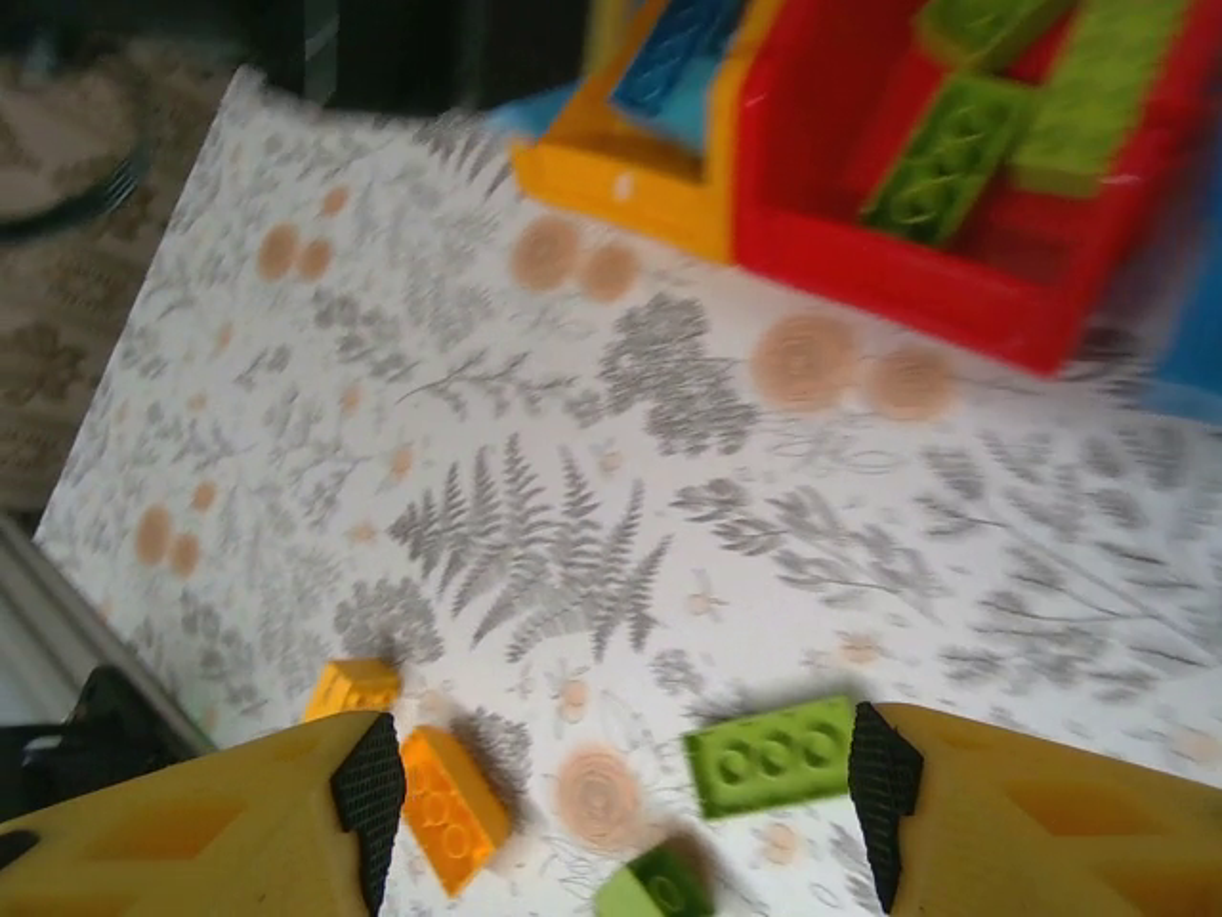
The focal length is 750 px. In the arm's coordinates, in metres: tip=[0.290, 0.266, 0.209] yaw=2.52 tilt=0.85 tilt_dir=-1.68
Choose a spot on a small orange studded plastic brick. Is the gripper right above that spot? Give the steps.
Small orange studded plastic brick: pixel (455, 820)
Going straight down, the gripper lands at: (892, 689)
Gap right in the image ≈ -0.177 m
Gap up in the image ≈ -0.052 m
Image right, in the arm's axes = (cos(yaw), sin(yaw)) = (cos(2.52), sin(2.52)) = (-0.813, 0.582)
Image up, in the arm's axes = (-sin(yaw), cos(yaw)) = (-0.582, -0.813)
Move = gap right * image right + gap up * image up = -0.177 * (-0.813, 0.582) + (-0.052) * (-0.582, -0.813) = (0.174, -0.061) m
New position = tip + move = (0.290, 0.266) + (0.174, -0.061) = (0.464, 0.205) m
Distance to move = sqrt(0.174^2 + (-0.061)^2) = 0.184 m
Lined up (within 0.02 m)? 0.184 >= 0.02, so no
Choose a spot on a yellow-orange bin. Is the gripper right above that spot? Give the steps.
Yellow-orange bin: pixel (600, 167)
Going straight down, the gripper lands at: (892, 689)
Gap right in the image ≈ -0.082 m
Gap up in the image ≈ 0.206 m
Image right, in the arm's axes = (cos(yaw), sin(yaw)) = (cos(2.52), sin(2.52)) = (-0.813, 0.582)
Image up, in the arm's axes = (-sin(yaw), cos(yaw)) = (-0.582, -0.813)
Move = gap right * image right + gap up * image up = -0.082 * (-0.813, 0.582) + 0.206 * (-0.582, -0.813) = (-0.053, -0.215) m
New position = tip + move = (0.290, 0.266) + (-0.053, -0.215) = (0.237, 0.051) m
Distance to move = sqrt((-0.053)^2 + (-0.215)^2) = 0.221 m
Lined up (within 0.02 m)? 0.221 >= 0.02, so no
